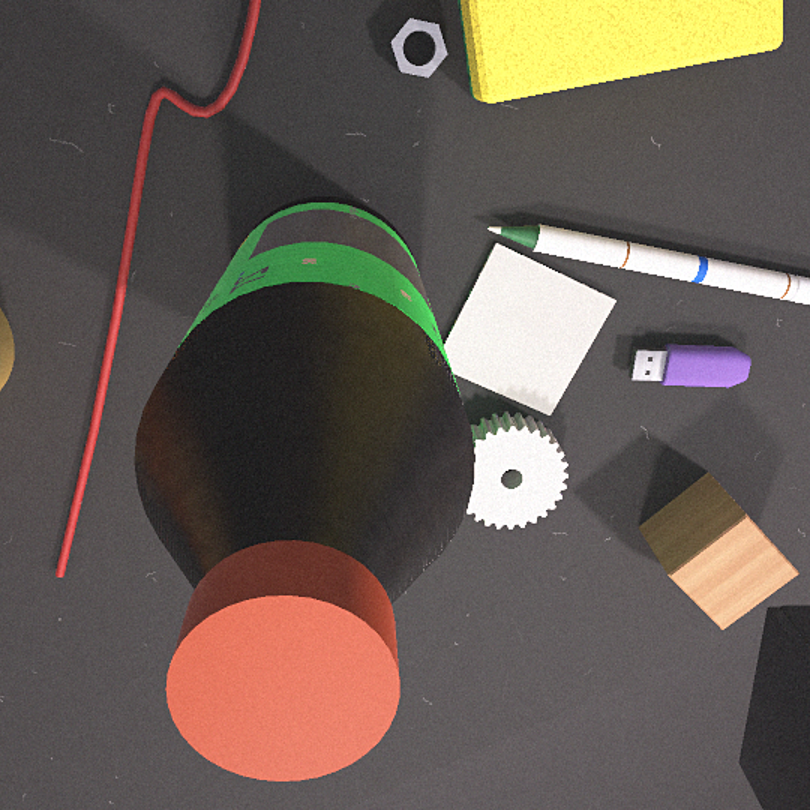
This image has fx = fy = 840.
> The bottle at pixel (303, 480): does the gripper go up or down in its camera picture to point straight at it?
up
> If we only count the gripper's forward direction, how far is the cube at pixel (716, 552) from the fingertips?
19.0cm
> Give the along-axis distance from the fingertip plane to the tile at pixel (524, 329).
21.9cm
> what's the in-plane offset to the pen from the tool tip's line
right 10.9cm, then up 0.8cm
> Need the left-right offset of the spot at (396, 450) wrt the fingertips.
right 1.1cm
> Determine the displacement, expressed in the gripper frame, that brings the fingertips to the nut.
right 2.6cm, then up 8.0cm, then forward 21.0cm
